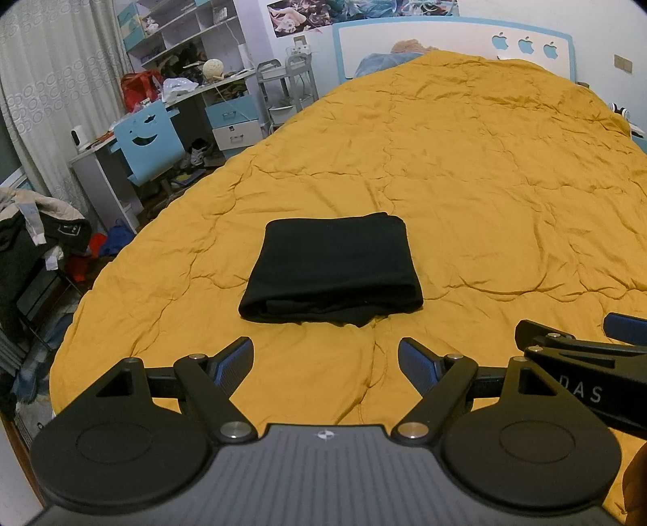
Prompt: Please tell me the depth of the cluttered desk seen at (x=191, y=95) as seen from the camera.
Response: The camera is 1708 mm from the cluttered desk seen at (x=191, y=95).

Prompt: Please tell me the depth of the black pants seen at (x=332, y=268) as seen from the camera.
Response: The camera is 423 mm from the black pants seen at (x=332, y=268).

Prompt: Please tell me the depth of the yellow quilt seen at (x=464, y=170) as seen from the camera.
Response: The camera is 634 mm from the yellow quilt seen at (x=464, y=170).

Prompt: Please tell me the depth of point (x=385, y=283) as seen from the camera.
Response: The camera is 383 mm from point (x=385, y=283).

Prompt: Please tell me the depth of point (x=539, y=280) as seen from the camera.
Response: The camera is 373 mm from point (x=539, y=280).

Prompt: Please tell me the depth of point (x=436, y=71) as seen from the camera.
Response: The camera is 1151 mm from point (x=436, y=71).

